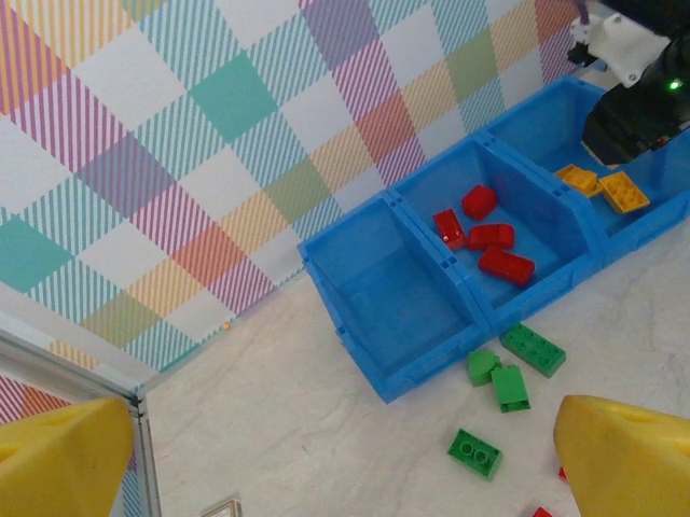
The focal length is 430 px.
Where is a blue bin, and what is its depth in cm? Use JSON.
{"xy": [408, 320], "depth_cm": 59.5}
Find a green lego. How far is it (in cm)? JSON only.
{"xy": [523, 341], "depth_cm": 49.2}
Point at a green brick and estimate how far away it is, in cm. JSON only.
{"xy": [509, 385], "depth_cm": 46.2}
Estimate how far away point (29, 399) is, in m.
0.602
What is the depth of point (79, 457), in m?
0.076
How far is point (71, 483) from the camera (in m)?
0.074
